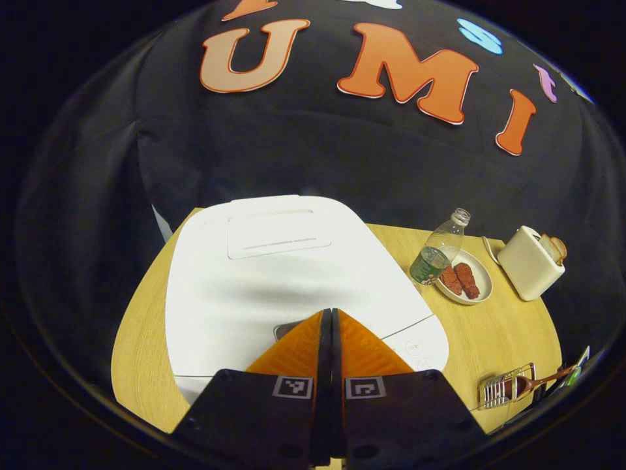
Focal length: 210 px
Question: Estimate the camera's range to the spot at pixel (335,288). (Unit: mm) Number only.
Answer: 182

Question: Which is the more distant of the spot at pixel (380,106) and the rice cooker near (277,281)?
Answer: spot at pixel (380,106)

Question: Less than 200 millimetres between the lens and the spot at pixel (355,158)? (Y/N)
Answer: N

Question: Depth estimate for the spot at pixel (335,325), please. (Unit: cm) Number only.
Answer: 12.0

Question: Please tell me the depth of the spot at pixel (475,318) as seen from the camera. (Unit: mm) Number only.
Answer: 331

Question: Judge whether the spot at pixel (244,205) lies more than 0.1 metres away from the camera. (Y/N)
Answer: Y

